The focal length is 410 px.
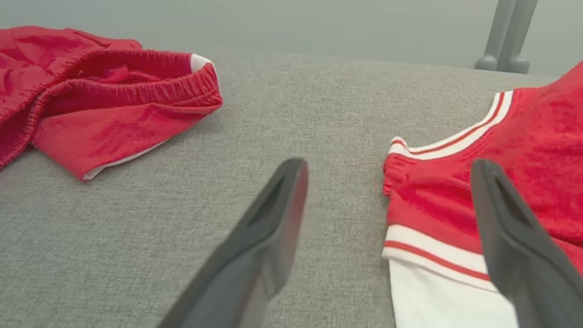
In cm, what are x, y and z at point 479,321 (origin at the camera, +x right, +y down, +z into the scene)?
(8.3, 7.0, 17.1)

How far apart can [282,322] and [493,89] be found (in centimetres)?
26.3

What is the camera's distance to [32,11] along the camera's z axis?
2.304ft

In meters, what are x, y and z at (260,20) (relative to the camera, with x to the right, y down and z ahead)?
(-0.046, -0.229, 0.672)

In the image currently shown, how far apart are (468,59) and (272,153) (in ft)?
1.763

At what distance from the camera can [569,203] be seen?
0.195 meters

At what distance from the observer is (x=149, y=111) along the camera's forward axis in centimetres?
26.3

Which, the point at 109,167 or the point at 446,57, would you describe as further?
the point at 446,57

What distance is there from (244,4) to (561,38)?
0.512m

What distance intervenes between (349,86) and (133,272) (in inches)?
8.05

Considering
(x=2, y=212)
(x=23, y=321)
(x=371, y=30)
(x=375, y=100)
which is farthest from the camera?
(x=371, y=30)

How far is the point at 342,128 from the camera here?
28.3 centimetres

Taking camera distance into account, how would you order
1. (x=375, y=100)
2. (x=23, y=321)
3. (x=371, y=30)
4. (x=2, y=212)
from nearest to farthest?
(x=23, y=321) → (x=2, y=212) → (x=375, y=100) → (x=371, y=30)

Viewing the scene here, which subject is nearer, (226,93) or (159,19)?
(226,93)

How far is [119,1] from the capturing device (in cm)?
67.5

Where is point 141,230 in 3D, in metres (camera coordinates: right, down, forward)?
(-0.072, 0.033, 0.224)

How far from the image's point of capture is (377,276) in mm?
194

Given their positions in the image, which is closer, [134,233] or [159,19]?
[134,233]

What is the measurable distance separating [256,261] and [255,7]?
25.07 inches

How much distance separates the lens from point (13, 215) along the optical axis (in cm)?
23.8

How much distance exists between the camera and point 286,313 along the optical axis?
0.605 ft

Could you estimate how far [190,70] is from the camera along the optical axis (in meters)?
0.282

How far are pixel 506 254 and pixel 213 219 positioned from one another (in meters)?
0.169
